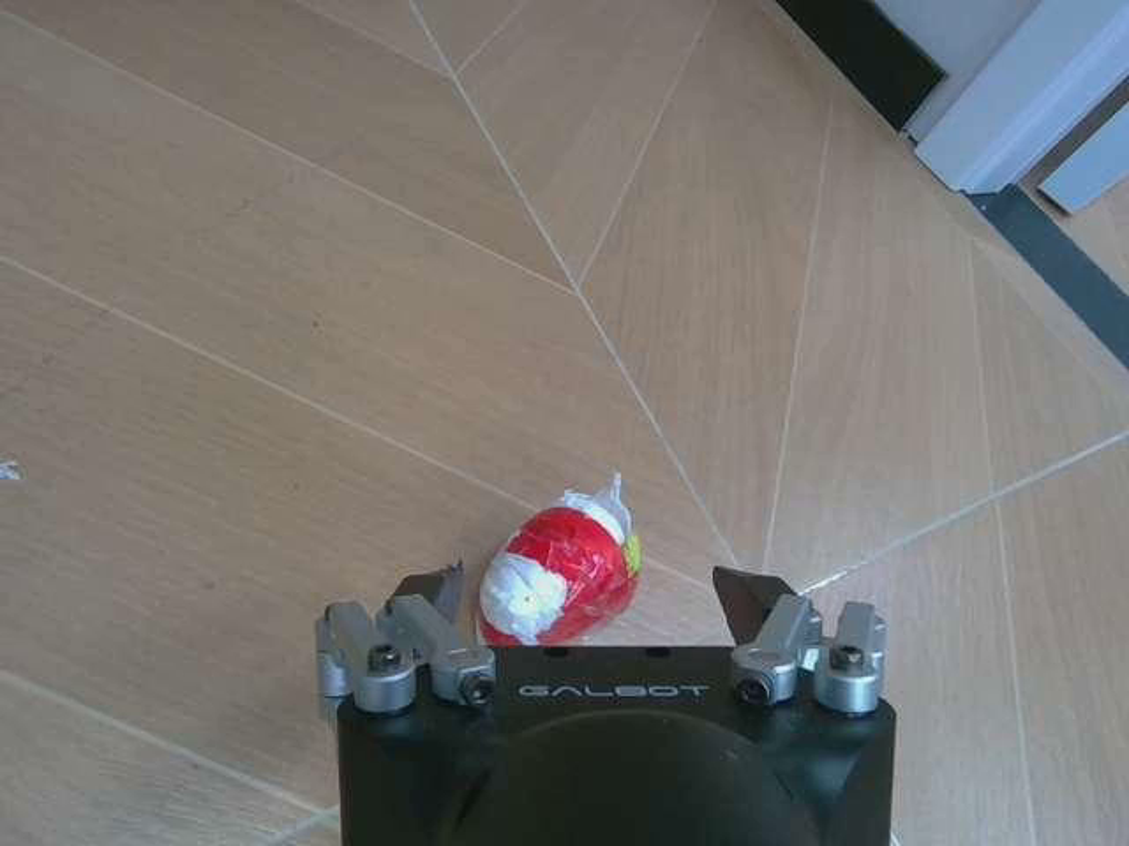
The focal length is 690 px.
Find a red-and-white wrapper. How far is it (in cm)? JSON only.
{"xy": [560, 571], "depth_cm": 25.2}
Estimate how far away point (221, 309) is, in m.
0.322
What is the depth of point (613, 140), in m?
0.503
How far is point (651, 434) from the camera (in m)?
0.368
